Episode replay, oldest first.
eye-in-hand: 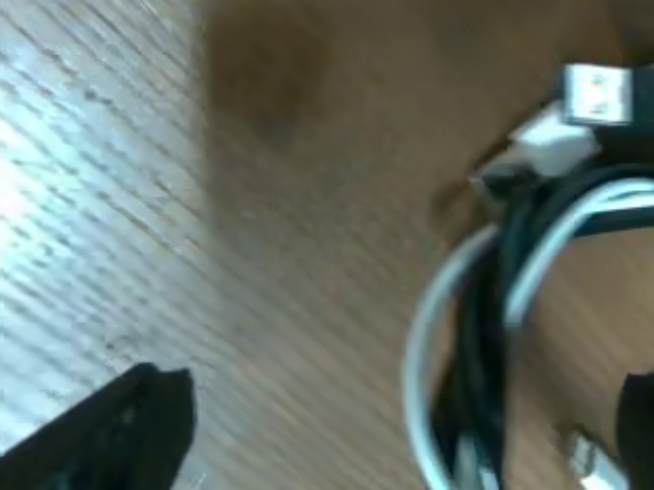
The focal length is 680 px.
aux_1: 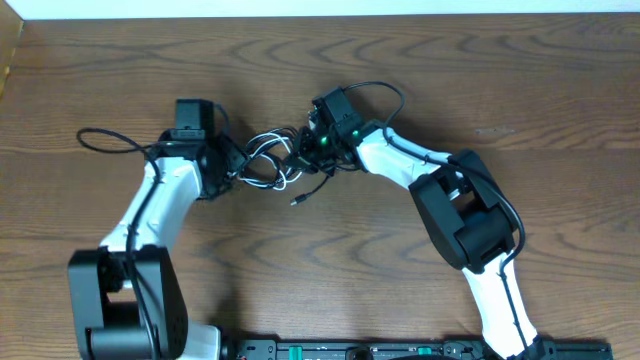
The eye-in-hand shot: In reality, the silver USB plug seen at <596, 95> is 1.4 cm wide.
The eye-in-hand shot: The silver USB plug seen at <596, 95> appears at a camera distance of 14.0 cm.
